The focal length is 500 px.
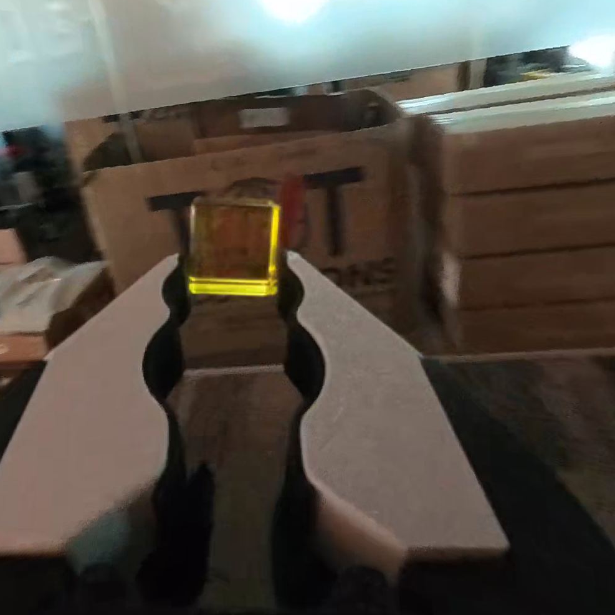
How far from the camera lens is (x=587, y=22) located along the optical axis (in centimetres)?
130.7

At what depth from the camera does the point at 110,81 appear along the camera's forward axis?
130.9cm

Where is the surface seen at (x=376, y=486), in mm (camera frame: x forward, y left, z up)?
(73, -9, -26)

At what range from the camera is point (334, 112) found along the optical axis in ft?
5.417

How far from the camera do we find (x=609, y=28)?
1.318m

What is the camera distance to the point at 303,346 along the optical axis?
0.103 metres

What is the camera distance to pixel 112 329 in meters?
0.098

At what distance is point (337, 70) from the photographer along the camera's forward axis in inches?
52.23

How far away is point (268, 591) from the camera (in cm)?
112.6

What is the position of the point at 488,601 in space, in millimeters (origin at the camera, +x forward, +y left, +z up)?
(62, -20, -34)

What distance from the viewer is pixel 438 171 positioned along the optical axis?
1.667 metres

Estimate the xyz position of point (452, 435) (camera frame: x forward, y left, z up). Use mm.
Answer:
(84, -22, -20)
